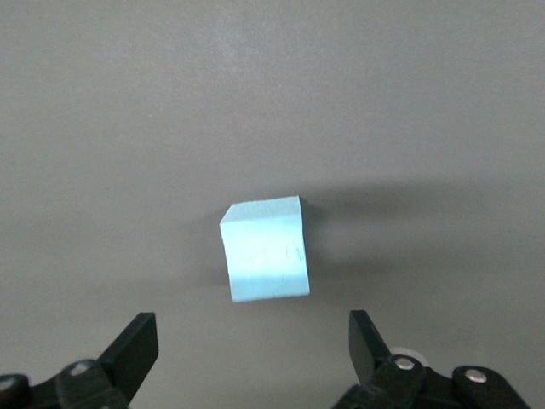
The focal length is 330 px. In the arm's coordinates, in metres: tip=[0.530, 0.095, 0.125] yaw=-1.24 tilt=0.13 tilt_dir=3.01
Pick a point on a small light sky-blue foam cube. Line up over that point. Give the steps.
Small light sky-blue foam cube: at (261, 230)
Spot straight below the gripper: (265, 278)
Offset right in the picture ≈ -0.001 m
Offset up in the picture ≈ 0.033 m
Picture right, in the arm's axes = (cos(yaw), sin(yaw)) = (cos(-1.24), sin(-1.24)) = (0.325, -0.946)
Picture up, in the arm's axes = (-sin(yaw), cos(yaw)) = (0.946, 0.325)
Move = offset right × picture right + offset up × picture up = -0.001 × (0.325, -0.946) + 0.033 × (0.946, 0.325) = (0.031, 0.012) m
Goal = tip + move = (0.530, 0.095) + (0.031, 0.012) = (0.561, 0.107) m
Distance to move = √(0.031² + 0.012²) = 0.033 m
Lined up already (within 0.02 m)? 0.033 ≥ 0.02, so no
